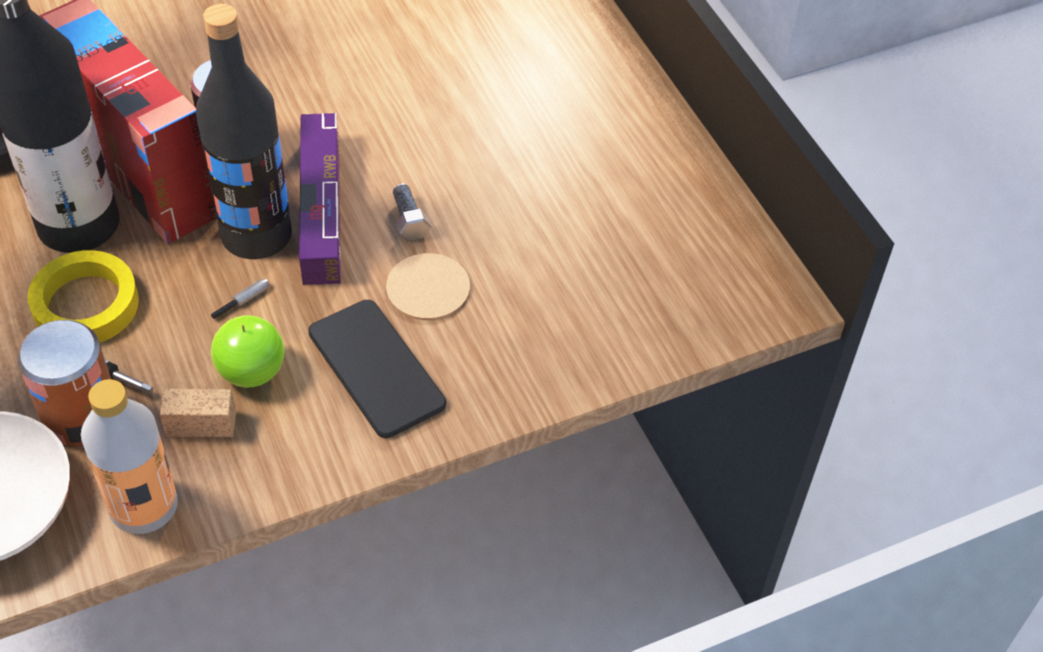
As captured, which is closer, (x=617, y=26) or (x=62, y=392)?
(x=62, y=392)

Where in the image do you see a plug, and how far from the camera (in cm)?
(243, 297), 153.2 cm

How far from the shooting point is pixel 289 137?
168.9 centimetres

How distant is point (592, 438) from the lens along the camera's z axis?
2239mm

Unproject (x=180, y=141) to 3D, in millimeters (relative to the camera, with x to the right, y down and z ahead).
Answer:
(-342, -185, 1498)

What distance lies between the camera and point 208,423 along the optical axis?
1.42 meters

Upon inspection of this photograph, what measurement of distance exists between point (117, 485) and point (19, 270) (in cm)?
36.4

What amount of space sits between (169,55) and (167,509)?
63.7 centimetres

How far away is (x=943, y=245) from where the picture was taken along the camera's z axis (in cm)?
249.6

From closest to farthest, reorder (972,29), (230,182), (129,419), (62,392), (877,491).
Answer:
(129,419)
(62,392)
(230,182)
(877,491)
(972,29)

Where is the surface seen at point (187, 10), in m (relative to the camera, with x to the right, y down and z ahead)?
(-0.406, -0.384, 1.816)

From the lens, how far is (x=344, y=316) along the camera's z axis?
1524 mm

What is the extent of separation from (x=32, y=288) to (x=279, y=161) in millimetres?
283

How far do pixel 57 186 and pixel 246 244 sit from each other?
19.6cm

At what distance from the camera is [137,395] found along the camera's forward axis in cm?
146.7

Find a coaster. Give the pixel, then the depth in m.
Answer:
(428,286), 1.557 m

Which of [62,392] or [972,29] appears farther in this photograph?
[972,29]

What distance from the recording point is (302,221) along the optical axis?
1556mm

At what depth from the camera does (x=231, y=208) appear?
1.52 m
